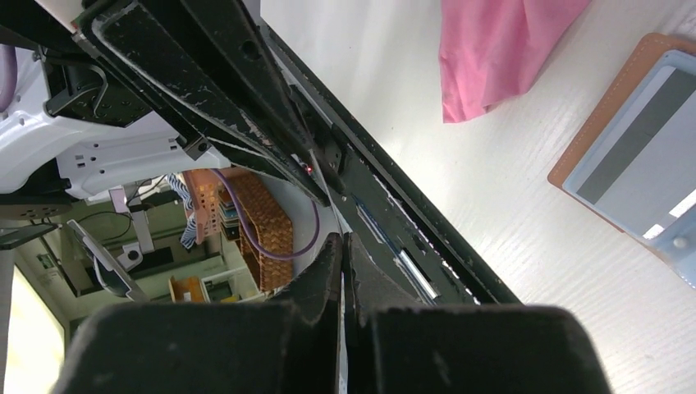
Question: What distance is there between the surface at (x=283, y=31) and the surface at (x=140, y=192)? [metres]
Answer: 0.511

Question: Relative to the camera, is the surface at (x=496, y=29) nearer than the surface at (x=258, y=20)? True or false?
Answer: true

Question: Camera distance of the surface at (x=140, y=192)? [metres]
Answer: 0.827

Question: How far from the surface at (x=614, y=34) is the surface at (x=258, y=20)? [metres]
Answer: 0.642

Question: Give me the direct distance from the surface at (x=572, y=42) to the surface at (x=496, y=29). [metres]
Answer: 0.052

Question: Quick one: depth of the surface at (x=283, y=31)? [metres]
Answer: 0.610

